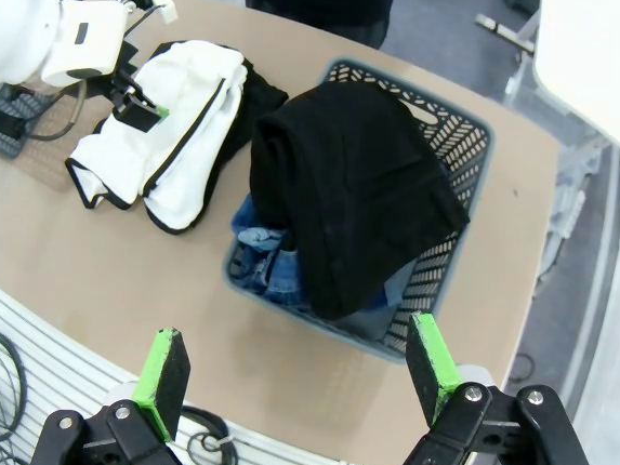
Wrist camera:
- camera-to-point at (x=488, y=397) distance (inches): 3.5
- direct distance the point at (x=25, y=290)–the point at (x=378, y=124) (inches): 21.7
- sensor-to-point at (x=378, y=124) distance (inches): 16.3
- the point at (x=466, y=204) vs the point at (x=590, y=307) nearer: point at (x=466, y=204)
- straight-line distance the point at (x=488, y=397) to the point at (x=350, y=153) (inches): 12.0
- the point at (x=350, y=153) observed depth (inches): 14.6
- the point at (x=25, y=290) depth from viewpoint (inches): 19.1
- camera-to-point at (x=221, y=82) distance (inches): 18.8
